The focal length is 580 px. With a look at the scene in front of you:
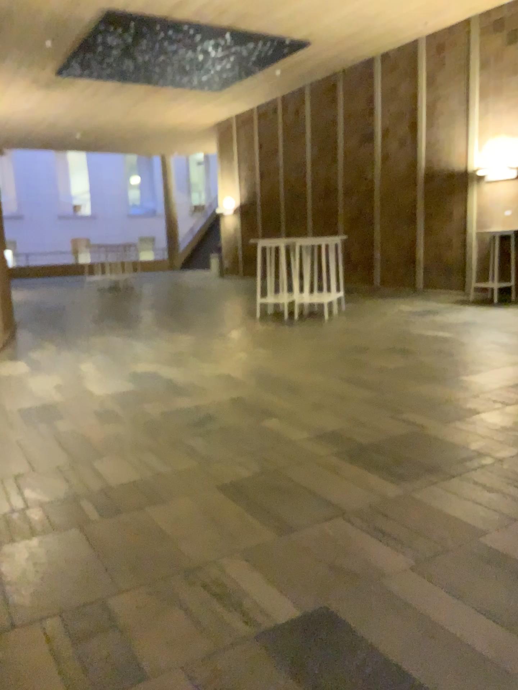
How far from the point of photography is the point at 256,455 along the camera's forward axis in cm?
327

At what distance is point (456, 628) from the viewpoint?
5.77ft

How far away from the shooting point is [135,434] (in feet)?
12.2

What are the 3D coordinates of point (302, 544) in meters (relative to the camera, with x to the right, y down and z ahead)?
(0.18, 0.82, 2.29)

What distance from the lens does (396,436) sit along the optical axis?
11.3 ft

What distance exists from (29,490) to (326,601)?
1676mm

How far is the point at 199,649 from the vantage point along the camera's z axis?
173cm

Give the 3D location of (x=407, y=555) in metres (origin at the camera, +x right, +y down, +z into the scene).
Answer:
(0.56, 0.82, 2.19)

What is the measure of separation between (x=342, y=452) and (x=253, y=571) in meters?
1.24

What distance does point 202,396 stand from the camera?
14.8 ft

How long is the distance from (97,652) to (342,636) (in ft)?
2.41

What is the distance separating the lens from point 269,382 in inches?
188

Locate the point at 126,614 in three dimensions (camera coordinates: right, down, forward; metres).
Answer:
(-0.43, 0.91, 1.90)

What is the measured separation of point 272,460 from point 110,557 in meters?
1.15

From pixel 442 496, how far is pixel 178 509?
1.21m

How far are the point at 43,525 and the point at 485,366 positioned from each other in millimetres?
3708

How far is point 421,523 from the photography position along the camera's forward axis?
2430 millimetres

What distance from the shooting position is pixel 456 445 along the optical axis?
10.7 ft
